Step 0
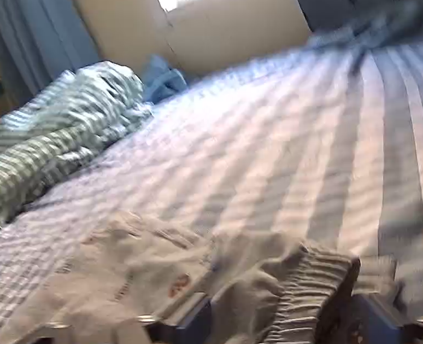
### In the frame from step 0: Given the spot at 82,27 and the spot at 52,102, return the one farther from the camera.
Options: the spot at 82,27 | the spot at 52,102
the spot at 82,27

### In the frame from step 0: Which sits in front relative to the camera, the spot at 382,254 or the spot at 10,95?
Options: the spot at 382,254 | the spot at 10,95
the spot at 382,254

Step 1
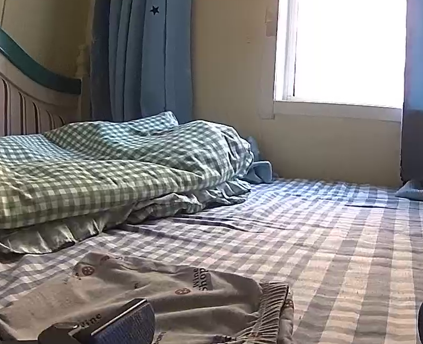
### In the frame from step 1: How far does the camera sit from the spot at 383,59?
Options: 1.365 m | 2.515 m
1.365 m

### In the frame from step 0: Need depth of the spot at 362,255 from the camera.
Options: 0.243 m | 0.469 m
0.243 m

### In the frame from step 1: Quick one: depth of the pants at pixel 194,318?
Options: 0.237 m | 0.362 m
0.362 m

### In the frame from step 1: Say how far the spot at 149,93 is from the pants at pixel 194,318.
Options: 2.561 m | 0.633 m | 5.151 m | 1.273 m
1.273 m

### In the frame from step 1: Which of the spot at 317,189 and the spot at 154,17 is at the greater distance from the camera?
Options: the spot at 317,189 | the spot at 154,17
the spot at 154,17

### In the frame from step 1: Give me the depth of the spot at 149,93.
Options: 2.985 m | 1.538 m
1.538 m

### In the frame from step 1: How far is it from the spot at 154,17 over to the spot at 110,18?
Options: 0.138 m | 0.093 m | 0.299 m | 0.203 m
0.203 m

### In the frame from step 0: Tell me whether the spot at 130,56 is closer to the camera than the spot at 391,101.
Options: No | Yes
No

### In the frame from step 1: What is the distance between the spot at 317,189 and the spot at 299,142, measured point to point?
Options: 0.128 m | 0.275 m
0.275 m

